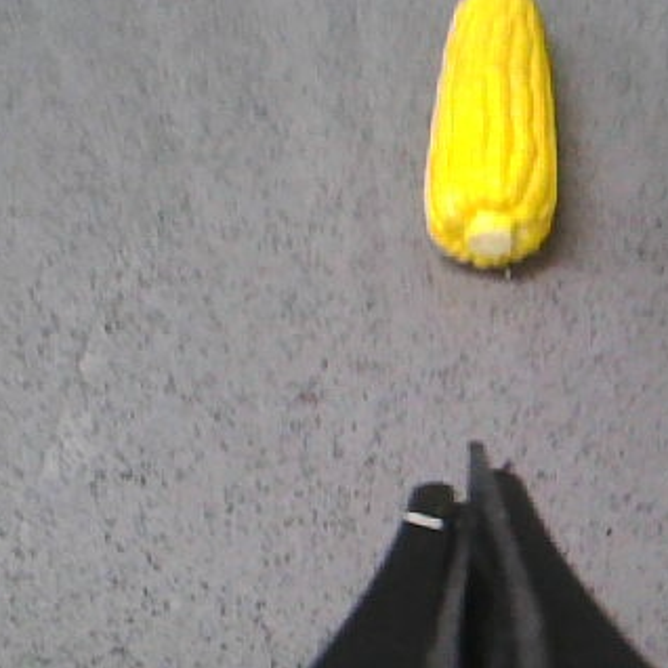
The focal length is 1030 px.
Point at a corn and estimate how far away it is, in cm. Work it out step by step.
Position in the image: (490, 190)
Edge pixels: (433, 119), (553, 119)
Apparent size = 553 - 433 = 120 px
True size: about 4.7 cm
Distance = focal length * true size / apparent size = 1030 * 4.7 / 120 = 40.3 cm
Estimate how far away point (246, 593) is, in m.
0.315
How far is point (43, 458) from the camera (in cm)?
34.8
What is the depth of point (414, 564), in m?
0.093
